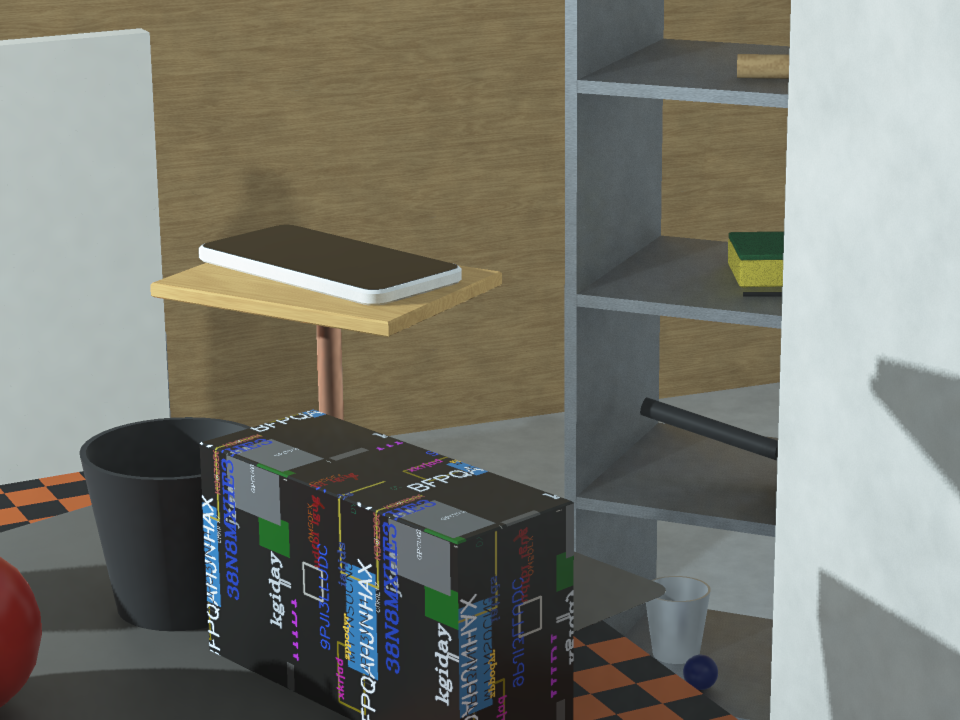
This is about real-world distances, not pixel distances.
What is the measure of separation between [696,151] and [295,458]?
3.35 m

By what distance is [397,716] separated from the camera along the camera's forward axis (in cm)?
100.6

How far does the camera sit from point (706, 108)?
170.12 inches

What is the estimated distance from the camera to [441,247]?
4.20 m

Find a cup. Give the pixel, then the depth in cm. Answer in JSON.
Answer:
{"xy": [153, 517], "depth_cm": 109.7}

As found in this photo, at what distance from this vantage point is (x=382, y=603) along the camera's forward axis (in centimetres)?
99.7

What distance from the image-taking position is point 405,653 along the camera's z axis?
99.2 centimetres

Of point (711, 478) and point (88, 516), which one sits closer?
point (88, 516)

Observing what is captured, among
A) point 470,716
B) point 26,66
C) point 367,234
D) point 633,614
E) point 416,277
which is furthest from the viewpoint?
point 367,234

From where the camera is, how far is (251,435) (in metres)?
1.08

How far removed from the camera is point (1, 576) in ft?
3.34

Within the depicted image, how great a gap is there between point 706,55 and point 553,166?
1.64m

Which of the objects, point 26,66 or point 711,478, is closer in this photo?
point 26,66

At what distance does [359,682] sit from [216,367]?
311.7 cm

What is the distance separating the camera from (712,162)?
14.294ft

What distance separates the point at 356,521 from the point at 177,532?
0.448 ft

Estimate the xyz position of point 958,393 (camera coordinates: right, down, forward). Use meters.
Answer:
(0.281, 0.020, 1.385)

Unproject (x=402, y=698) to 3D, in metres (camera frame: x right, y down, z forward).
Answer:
(-0.033, 0.144, 1.001)
